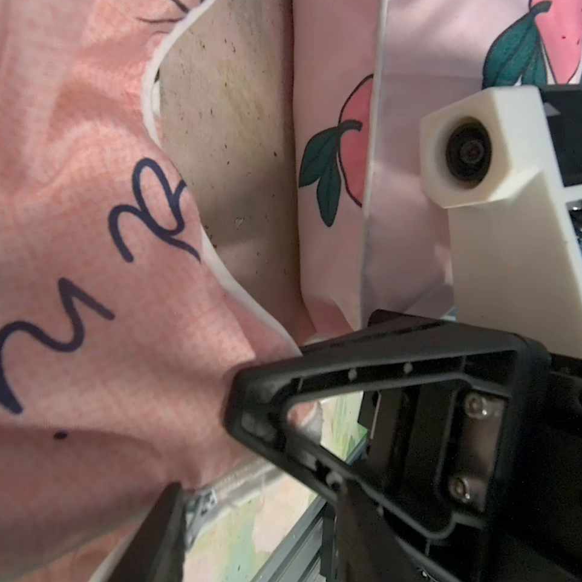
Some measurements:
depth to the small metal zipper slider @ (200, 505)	10 centimeters
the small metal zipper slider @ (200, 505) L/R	left
